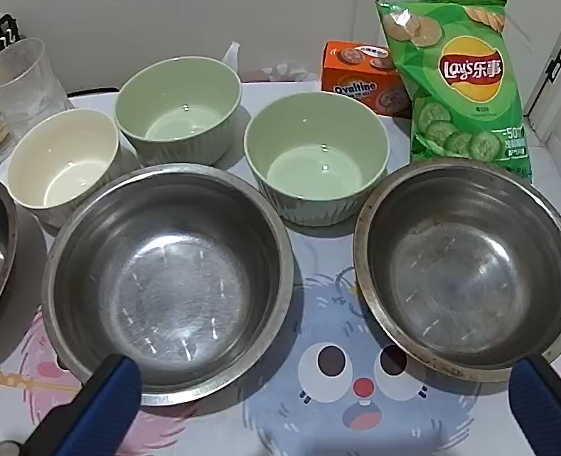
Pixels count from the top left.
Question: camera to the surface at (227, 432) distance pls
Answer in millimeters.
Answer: 276 millimetres

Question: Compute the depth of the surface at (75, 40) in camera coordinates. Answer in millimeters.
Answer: 980 millimetres

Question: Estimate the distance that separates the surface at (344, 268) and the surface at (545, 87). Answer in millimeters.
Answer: 1369 millimetres

